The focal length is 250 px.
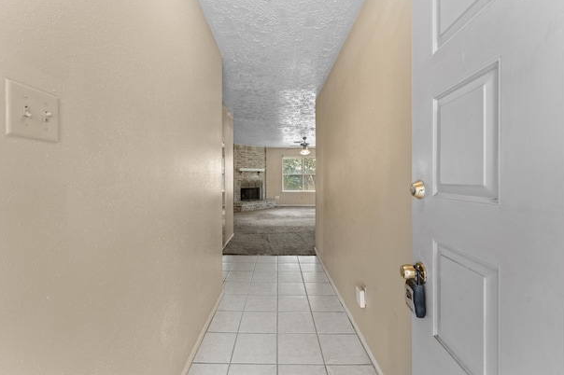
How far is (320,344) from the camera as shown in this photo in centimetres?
185

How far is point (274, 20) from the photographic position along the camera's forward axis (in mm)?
1882

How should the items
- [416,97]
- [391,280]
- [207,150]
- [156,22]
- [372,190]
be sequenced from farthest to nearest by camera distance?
[207,150], [372,190], [391,280], [156,22], [416,97]

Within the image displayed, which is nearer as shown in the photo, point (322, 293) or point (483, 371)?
point (483, 371)

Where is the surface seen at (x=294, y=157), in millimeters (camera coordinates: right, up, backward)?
(525, 1282, -10593)

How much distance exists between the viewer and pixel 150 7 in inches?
42.8

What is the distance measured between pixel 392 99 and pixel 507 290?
1081mm

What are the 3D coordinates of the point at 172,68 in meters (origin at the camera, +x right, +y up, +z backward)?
(-0.58, 0.63, -1.32)

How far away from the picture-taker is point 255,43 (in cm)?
223

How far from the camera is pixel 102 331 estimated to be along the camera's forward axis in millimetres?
805

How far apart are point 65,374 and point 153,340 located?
0.49 m

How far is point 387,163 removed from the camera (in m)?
1.38

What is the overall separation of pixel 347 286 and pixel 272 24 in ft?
7.38

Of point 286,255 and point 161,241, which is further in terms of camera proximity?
point 286,255

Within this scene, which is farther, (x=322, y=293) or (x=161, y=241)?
(x=322, y=293)

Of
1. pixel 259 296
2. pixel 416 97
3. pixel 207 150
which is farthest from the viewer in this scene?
pixel 259 296

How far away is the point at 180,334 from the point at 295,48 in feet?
7.92

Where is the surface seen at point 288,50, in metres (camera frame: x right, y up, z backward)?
(0.06, 1.28, -2.35)

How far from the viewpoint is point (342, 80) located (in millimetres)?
2323

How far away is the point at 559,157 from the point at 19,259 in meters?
1.04

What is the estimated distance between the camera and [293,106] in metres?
4.22

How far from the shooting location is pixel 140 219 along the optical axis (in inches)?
40.5

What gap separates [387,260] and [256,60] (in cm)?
223
